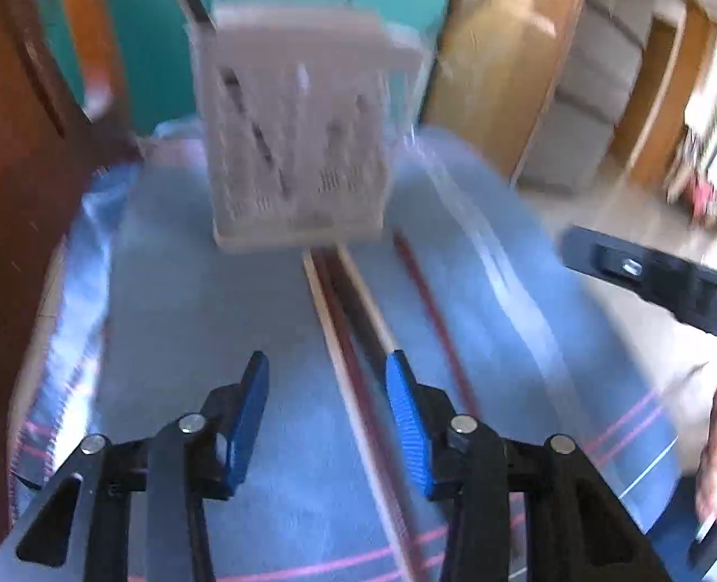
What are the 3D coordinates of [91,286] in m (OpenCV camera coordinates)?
(-0.189, -0.001, 0.189)

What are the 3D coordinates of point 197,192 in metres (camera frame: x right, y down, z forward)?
(-0.137, -0.085, 0.262)

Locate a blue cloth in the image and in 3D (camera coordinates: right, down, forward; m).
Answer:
[257,499], at (-0.045, 0.100, 0.136)

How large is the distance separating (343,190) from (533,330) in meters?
0.172

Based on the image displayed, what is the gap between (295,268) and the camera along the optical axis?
0.784ft

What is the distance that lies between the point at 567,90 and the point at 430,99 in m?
0.662

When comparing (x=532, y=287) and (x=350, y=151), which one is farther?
(x=532, y=287)

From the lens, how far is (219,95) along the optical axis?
0.153 m

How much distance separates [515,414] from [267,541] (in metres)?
0.156

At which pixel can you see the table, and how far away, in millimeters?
[207, 305], 202 millimeters

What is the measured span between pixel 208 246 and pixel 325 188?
0.096 metres

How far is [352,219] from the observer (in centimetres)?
25.9

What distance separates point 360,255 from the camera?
258mm

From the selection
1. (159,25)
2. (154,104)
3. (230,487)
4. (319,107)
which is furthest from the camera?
(154,104)

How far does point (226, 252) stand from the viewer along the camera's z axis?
0.237 meters

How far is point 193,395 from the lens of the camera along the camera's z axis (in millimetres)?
160

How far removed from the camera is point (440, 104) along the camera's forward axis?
1.169 meters

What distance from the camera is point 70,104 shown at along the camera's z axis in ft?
0.455

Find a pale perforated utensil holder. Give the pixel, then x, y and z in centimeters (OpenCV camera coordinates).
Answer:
[296,138], at (-3.6, -9.3, 19.1)

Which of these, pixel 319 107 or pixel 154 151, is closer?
pixel 319 107
